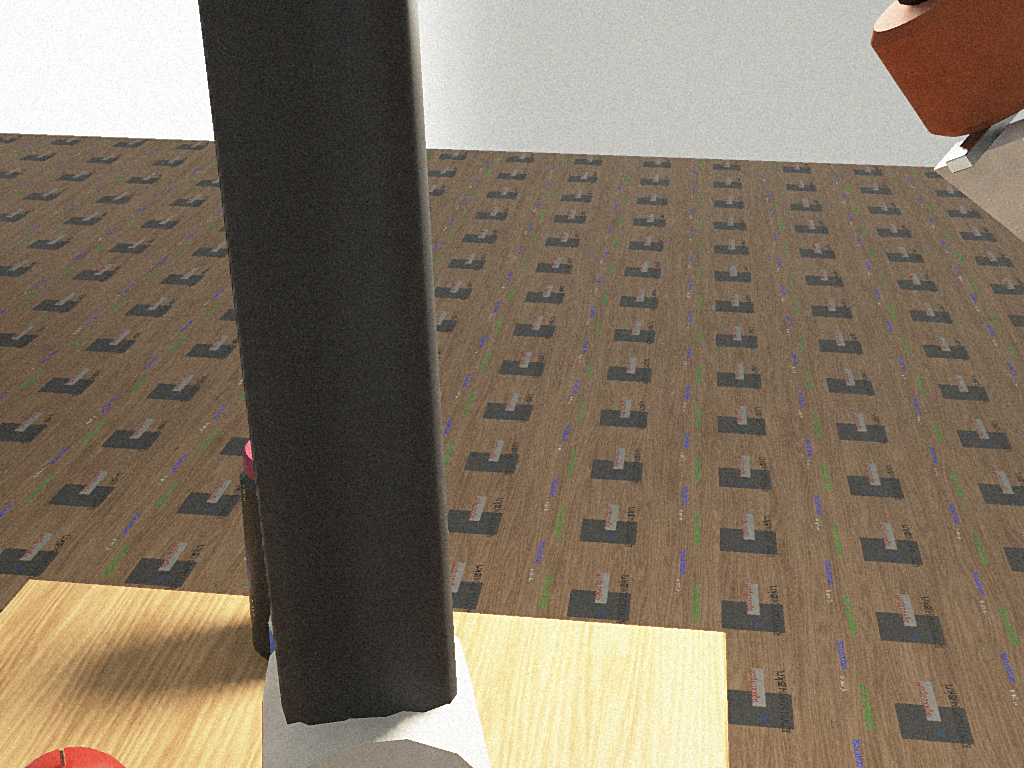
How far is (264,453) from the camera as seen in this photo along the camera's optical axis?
0.553 meters

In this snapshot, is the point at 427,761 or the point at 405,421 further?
the point at 427,761

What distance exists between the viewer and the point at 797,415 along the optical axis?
3.044 m

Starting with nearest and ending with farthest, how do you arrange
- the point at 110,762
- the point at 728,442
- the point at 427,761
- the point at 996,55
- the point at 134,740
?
the point at 996,55, the point at 427,761, the point at 110,762, the point at 134,740, the point at 728,442

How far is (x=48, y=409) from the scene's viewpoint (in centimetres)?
304.7

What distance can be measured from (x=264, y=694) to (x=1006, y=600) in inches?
76.31

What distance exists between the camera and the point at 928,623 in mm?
2279

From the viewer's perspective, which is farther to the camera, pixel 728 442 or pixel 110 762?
pixel 728 442

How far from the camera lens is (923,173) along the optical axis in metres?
5.025

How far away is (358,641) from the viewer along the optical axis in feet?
1.878

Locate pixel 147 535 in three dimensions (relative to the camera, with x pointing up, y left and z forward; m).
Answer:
(-0.278, 0.668, 2.532)

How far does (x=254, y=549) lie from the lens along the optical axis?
0.917 meters

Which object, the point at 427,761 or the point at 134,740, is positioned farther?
the point at 134,740

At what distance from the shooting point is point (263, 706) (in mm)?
672

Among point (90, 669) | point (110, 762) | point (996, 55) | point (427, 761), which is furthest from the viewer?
point (90, 669)

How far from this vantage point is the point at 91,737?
2.877ft

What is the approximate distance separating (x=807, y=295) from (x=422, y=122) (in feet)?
11.043

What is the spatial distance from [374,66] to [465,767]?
0.293 m

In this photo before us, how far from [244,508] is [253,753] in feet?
0.517

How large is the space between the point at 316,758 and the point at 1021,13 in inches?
16.15

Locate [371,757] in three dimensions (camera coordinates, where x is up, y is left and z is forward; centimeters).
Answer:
(-15.5, 5.8, 57.5)

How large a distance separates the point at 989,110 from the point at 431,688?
334mm

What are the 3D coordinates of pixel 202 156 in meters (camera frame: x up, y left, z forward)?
(0.854, 1.162, 5.187)
